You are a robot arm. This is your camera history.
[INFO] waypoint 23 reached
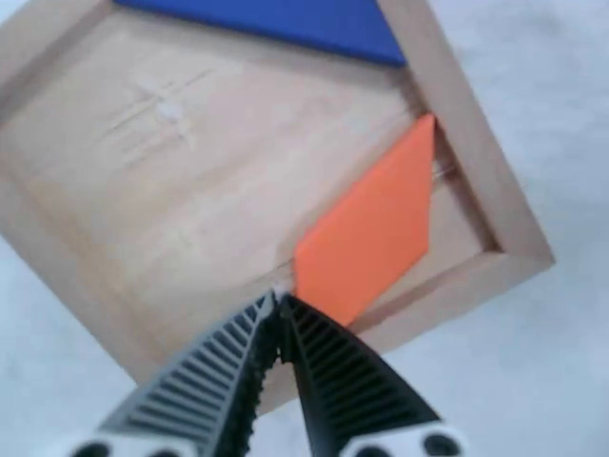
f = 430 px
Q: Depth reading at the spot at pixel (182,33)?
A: 103 millimetres
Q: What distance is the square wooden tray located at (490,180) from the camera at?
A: 111 millimetres
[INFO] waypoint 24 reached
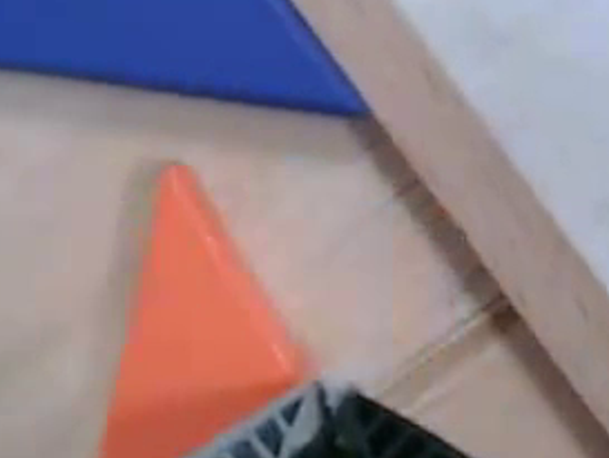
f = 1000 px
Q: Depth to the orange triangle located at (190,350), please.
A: 127 millimetres
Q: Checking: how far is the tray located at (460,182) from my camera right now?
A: 123 millimetres
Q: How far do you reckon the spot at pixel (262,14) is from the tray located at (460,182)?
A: 31 millimetres
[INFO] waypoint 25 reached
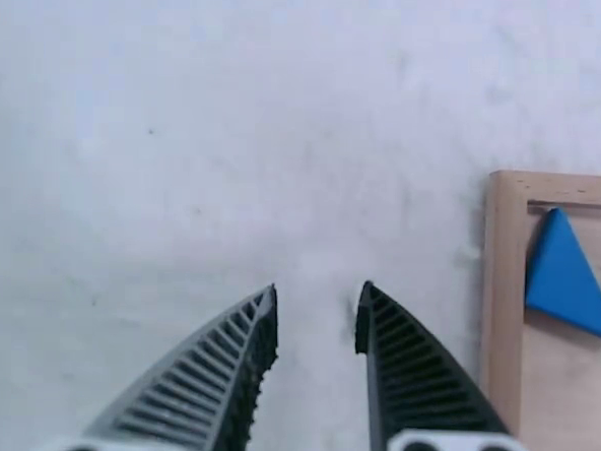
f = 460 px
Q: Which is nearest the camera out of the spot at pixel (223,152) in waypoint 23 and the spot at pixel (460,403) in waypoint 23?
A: the spot at pixel (223,152) in waypoint 23
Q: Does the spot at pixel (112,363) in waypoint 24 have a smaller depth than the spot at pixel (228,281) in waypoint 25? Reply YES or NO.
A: YES
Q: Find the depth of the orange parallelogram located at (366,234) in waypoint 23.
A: 114 millimetres
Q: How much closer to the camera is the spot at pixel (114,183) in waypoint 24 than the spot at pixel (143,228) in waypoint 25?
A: 28 millimetres
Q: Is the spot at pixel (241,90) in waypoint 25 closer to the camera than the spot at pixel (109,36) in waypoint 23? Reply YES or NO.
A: NO
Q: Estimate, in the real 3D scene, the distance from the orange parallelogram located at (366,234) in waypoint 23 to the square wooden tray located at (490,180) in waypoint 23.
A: 34 millimetres
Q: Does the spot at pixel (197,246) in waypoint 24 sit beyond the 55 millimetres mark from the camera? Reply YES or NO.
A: YES
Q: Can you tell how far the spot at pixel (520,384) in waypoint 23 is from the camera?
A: 130 millimetres
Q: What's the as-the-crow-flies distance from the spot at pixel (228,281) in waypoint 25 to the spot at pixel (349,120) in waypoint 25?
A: 69 millimetres
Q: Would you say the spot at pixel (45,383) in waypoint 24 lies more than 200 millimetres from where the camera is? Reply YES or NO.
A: NO
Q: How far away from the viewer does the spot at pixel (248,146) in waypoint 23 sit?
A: 111 millimetres
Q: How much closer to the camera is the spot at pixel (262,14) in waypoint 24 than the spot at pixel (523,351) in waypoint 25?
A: 31 millimetres
